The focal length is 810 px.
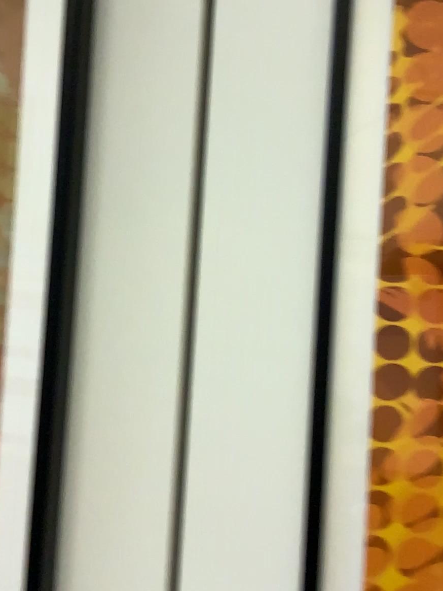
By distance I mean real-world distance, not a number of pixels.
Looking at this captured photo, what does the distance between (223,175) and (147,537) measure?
10.5 inches

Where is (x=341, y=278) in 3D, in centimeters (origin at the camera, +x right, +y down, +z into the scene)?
(8, -1, 54)

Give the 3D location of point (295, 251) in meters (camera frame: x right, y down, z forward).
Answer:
(0.05, -0.03, 0.57)

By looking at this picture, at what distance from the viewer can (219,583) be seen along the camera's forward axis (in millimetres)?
583

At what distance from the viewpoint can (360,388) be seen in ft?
1.77

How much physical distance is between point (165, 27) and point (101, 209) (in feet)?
0.47

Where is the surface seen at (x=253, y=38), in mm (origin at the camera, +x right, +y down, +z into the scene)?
(24, -187, 581)

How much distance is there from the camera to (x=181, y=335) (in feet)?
1.92

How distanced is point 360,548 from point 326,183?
24cm

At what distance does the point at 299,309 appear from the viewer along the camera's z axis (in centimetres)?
57

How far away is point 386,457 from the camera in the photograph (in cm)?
53

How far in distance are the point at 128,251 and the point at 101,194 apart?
50 millimetres

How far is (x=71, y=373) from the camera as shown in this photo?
62cm

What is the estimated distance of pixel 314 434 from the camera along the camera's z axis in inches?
21.5

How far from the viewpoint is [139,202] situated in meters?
0.59

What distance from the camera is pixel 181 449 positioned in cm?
59
